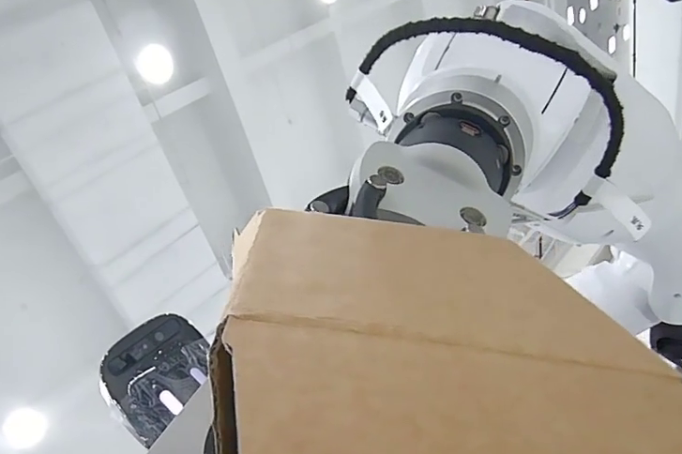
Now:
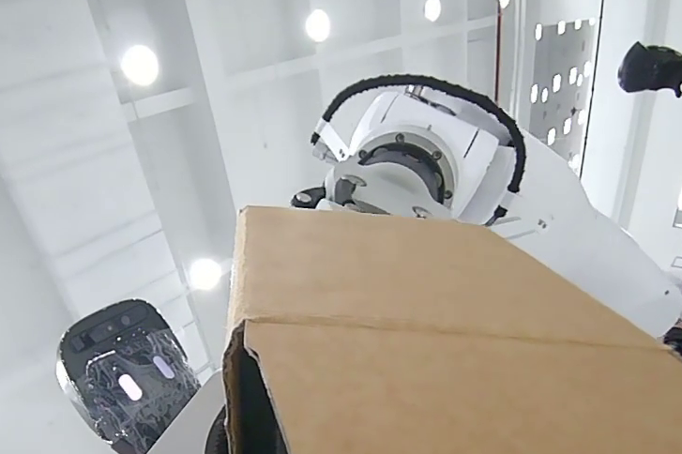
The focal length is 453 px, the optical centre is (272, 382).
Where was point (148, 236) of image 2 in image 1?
[186, 233]
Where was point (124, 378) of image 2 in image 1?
[164, 394]
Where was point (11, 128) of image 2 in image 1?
[43, 150]
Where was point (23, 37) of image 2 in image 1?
[41, 58]
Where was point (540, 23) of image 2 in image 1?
out of view
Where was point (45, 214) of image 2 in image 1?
[86, 227]
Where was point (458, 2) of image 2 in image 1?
out of view
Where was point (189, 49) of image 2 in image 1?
[201, 38]
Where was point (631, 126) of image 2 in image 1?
out of view
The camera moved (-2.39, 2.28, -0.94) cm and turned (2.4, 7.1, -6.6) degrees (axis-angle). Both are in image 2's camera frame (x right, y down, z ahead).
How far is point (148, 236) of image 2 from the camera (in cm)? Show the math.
In image 1: (186, 233)
Lens distortion: small
Without the rotation = (186, 233) rotated by (-2.4, -7.1, 6.6) degrees = (145, 237)
Parallax in x = 145 − 148 = -3 px, too small to triangulate
Depth by eye ≈ 354.6 cm
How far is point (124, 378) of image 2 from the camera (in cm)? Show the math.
In image 1: (164, 394)
Lens distortion: small
Without the rotation = (164, 394) rotated by (-2.4, -7.1, 6.6) degrees = (101, 398)
Parallax in x = 101 − 124 = -23 px
Pixels from centre = 101 − 272 = -171 px
Depth = (focal length × move right − pixels from centre × move ahead) / parallax = (453 × (-2.39) − (-171) × (-0.94)) / (-23) = (-1082.67 − 160.74) / (-23) = -1243.41 / (-23) = 54.1 cm
